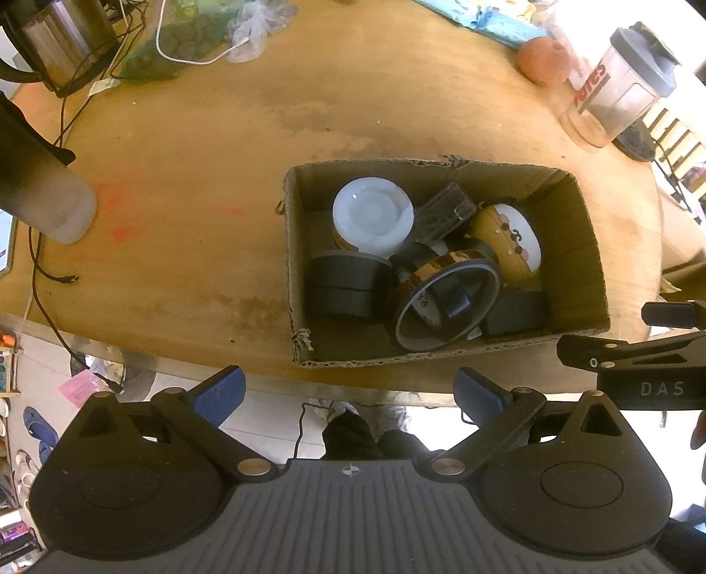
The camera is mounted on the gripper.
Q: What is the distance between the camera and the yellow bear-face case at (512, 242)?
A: 23.4 cm
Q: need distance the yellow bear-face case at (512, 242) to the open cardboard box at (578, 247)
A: 6.2 cm
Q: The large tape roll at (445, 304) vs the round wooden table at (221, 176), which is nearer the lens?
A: the large tape roll
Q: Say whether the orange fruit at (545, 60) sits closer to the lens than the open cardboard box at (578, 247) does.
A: no
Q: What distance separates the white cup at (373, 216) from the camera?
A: 21.4 cm
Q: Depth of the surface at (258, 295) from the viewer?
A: 26.3 cm
